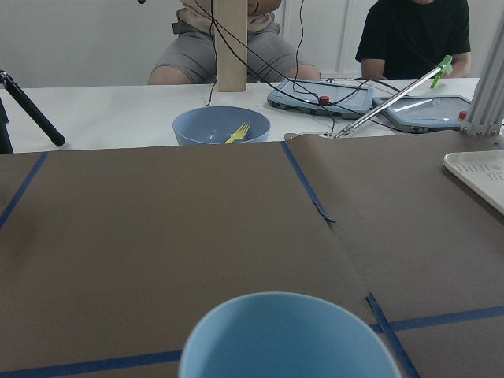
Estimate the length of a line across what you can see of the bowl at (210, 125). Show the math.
Actual size ≈ 19.5 cm
Opposite edges: (173, 127), (269, 122)
Apparent size = √((269 - 173)² + (127 - 122)²) = 96 px
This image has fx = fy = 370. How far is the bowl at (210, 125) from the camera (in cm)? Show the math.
Distance from the camera = focal length × actual size / apparent size = 370 × 19.5 / 96 = 75.2 cm
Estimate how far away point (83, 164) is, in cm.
56.7
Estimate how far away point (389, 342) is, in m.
0.324
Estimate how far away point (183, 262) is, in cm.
39.9
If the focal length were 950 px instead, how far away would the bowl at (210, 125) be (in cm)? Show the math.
Distance from the camera = focal length × actual size / apparent size = 950 × 19.5 / 96 = 193.0 cm
